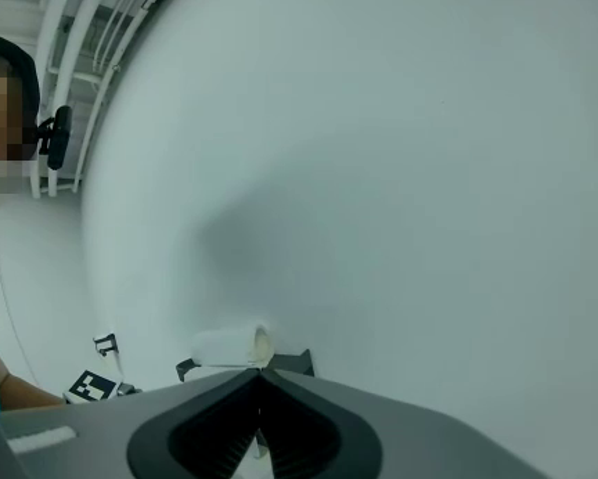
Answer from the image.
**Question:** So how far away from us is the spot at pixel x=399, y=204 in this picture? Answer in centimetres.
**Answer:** about 19.6 centimetres

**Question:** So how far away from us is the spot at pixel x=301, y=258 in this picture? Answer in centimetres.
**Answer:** about 24.6 centimetres

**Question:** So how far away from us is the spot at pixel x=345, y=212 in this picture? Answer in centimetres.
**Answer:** about 22.2 centimetres

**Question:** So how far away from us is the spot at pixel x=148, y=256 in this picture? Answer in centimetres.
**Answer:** about 46.1 centimetres

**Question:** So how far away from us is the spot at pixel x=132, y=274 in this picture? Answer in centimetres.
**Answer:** about 53.6 centimetres

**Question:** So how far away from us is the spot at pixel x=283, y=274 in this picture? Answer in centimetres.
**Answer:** about 25.7 centimetres

